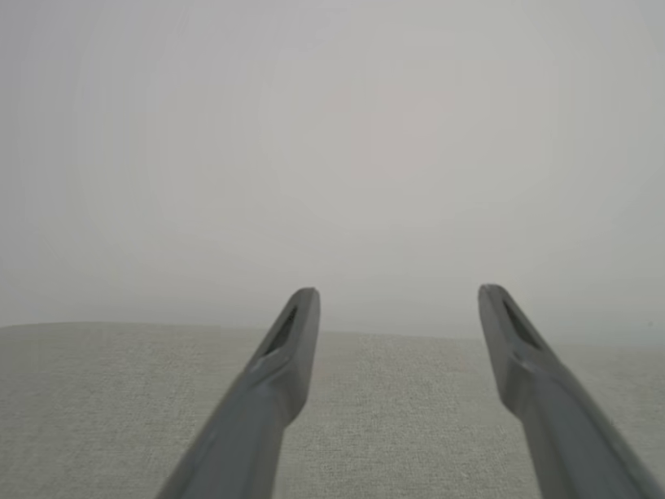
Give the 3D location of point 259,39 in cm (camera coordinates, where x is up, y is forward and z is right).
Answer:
(23.1, 44.7, -8.0)

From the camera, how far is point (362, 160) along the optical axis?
0.505 m

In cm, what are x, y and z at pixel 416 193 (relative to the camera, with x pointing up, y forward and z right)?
(7.6, 52.3, 11.1)

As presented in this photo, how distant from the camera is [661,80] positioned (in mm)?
458

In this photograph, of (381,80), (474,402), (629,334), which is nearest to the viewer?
(474,402)

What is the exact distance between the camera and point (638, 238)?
1.813 feet

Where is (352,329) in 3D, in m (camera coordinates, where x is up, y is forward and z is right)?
(-0.117, 0.596, 0.030)

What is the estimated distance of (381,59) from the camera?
453 millimetres

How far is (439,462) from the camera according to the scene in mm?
266

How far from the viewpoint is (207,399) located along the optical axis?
32.5 centimetres

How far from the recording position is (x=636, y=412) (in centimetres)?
31.4

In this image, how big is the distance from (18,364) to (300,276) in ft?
0.977

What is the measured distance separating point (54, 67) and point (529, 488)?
59.7 centimetres

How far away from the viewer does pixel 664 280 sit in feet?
1.911

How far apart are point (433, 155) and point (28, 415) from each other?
1.505 feet

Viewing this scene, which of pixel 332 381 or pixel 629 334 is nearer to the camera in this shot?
pixel 332 381

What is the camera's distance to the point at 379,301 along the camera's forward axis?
58.3 cm

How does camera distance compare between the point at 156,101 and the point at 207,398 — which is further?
the point at 156,101

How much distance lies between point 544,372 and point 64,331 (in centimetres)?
46.9

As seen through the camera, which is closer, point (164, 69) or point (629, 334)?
point (164, 69)

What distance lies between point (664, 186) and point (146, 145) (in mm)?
711

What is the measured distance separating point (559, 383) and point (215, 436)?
0.058 metres

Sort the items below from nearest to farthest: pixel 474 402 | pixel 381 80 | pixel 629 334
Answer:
pixel 474 402
pixel 381 80
pixel 629 334
